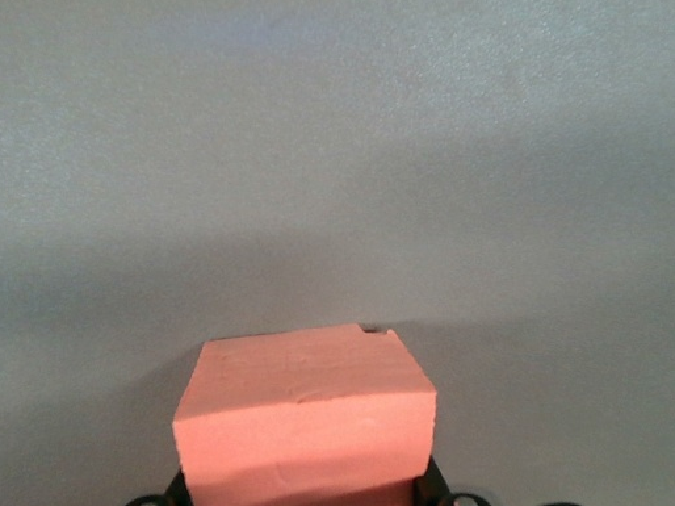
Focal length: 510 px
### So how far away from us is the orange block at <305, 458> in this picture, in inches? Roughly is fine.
The camera is 5 inches from the orange block at <305, 458>.

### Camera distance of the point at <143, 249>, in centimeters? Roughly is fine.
Maybe 16 centimeters.

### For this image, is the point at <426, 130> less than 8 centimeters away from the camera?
no

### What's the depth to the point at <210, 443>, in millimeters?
About 114 millimeters.

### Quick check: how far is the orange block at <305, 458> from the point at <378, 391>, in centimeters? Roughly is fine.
2 centimeters

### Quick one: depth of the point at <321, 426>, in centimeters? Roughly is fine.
It's about 12 centimeters away.

